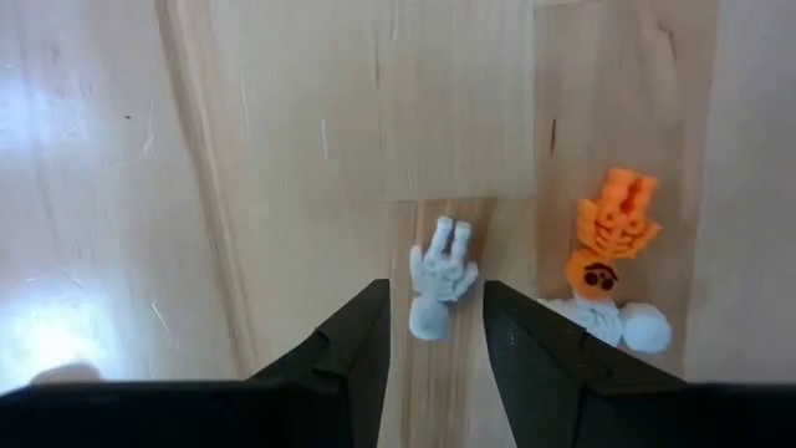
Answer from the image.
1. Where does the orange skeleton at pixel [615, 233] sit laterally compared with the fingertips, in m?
right by 0.044 metres
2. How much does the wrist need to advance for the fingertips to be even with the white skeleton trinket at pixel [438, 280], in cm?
0.6 centimetres
